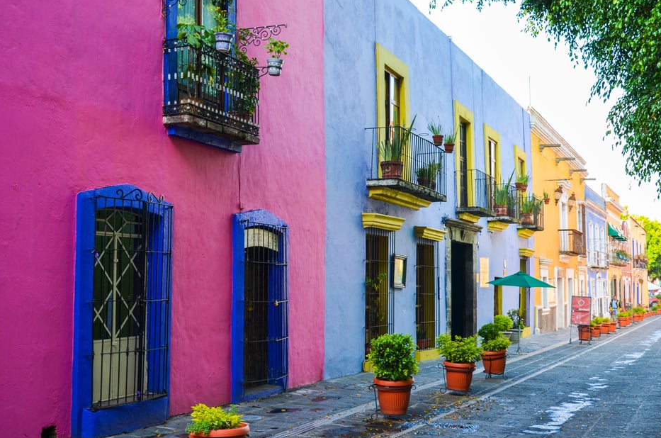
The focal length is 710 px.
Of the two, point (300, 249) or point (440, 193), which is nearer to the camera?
point (300, 249)

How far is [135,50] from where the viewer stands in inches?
321

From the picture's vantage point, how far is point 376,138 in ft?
46.3

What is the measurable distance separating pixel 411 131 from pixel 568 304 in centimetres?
2125

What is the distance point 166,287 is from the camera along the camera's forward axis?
8377mm

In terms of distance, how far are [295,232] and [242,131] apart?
2533 mm

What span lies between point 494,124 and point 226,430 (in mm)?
18193

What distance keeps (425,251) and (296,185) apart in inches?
230

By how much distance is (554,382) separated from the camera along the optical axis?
12.9 meters

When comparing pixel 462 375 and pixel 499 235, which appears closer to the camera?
pixel 462 375

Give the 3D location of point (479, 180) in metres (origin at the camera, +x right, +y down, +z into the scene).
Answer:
(4.10, -1.07, 19.49)

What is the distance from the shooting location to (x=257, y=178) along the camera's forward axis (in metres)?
10.4

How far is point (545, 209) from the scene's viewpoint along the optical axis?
29.3m

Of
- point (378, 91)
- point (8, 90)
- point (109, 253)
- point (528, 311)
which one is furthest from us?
point (528, 311)

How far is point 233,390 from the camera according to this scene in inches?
378

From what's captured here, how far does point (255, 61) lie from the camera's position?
976 centimetres

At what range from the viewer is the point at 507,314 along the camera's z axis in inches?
862

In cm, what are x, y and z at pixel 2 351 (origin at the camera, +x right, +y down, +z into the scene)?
(-299, 121, 643)

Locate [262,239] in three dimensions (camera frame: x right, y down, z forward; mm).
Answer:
(-1006, 298, 10443)

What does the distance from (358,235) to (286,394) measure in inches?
153

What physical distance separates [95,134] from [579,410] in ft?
23.9

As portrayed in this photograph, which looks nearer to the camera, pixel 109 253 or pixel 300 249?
pixel 109 253

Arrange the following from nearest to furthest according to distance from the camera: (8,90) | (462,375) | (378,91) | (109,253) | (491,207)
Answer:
(8,90) < (109,253) < (462,375) < (378,91) < (491,207)
